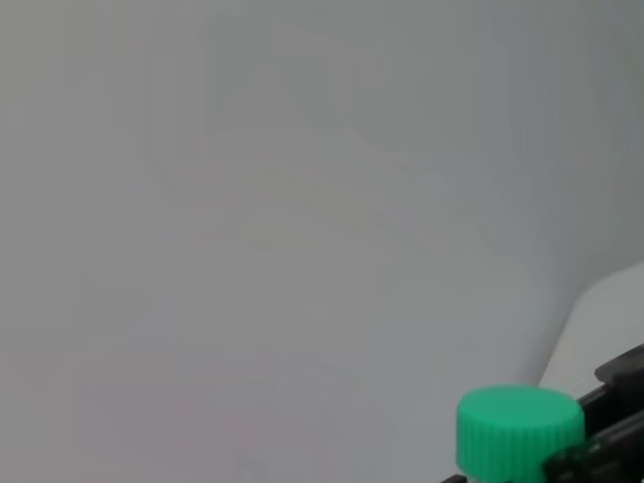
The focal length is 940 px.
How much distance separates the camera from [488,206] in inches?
27.17

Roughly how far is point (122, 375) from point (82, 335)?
0.091 feet

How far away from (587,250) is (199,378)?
41.1 cm

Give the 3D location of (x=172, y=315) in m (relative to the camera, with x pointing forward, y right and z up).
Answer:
(0.474, -0.076, -0.038)

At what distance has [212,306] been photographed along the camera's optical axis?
49.2 centimetres

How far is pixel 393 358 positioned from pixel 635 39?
51.9 centimetres

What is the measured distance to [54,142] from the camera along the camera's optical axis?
0.453 m

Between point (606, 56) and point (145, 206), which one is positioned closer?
point (145, 206)

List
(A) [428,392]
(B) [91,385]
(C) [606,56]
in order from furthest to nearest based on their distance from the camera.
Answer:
(C) [606,56] > (A) [428,392] > (B) [91,385]

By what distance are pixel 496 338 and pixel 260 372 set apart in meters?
0.221

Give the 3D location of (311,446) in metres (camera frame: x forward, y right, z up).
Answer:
(0.514, -0.006, -0.112)

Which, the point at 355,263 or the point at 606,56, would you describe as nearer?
the point at 355,263

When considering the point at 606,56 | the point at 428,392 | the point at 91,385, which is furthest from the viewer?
the point at 606,56

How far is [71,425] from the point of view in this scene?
423mm

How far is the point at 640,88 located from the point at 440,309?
1.355 ft

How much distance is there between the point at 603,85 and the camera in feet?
2.836

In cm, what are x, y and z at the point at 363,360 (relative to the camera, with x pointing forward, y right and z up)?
(56.0, 2.5, -7.1)

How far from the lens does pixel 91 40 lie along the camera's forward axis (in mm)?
482

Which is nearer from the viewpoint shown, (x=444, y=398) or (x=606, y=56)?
(x=444, y=398)

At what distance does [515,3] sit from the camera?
79.1 cm

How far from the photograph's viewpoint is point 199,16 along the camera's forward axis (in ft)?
1.759

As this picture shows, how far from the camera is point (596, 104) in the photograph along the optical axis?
848 millimetres

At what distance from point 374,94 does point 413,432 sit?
220 millimetres
